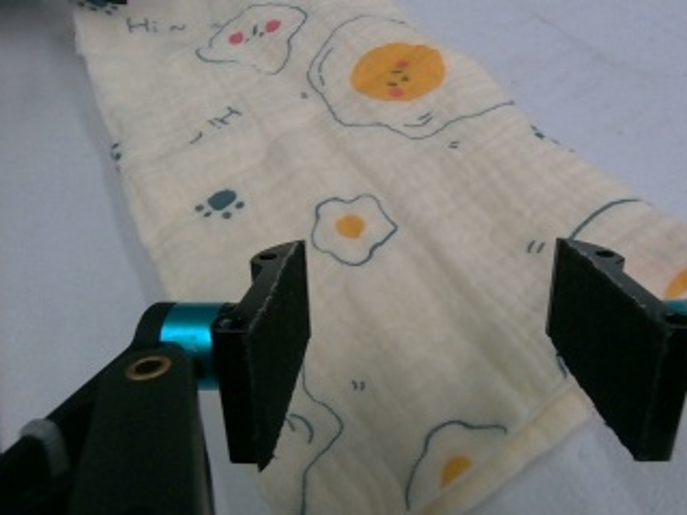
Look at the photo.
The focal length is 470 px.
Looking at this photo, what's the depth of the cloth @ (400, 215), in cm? 16.3 cm from the camera.
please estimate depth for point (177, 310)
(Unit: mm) Estimated at 83 mm.
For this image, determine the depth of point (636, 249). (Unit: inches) The camera is 5.3 in from point (636, 249).
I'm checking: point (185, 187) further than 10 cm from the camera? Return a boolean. True
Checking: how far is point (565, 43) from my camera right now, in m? Estimated at 0.206 m.
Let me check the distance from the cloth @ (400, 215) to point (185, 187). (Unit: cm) Around 8.6 cm.
